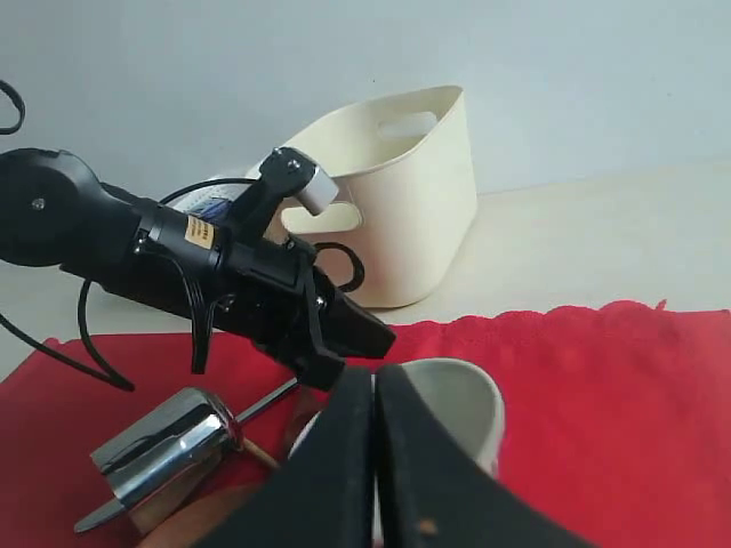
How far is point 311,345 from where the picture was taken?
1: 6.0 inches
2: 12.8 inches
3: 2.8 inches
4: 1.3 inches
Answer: 2
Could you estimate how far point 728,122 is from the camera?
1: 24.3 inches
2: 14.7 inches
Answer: 1
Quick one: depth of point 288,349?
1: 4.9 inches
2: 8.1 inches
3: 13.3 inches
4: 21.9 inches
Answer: 3
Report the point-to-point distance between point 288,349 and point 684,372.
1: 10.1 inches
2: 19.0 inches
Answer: 1
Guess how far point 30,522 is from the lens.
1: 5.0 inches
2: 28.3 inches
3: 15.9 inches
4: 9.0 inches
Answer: 3
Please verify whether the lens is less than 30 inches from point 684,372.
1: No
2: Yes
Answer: 2
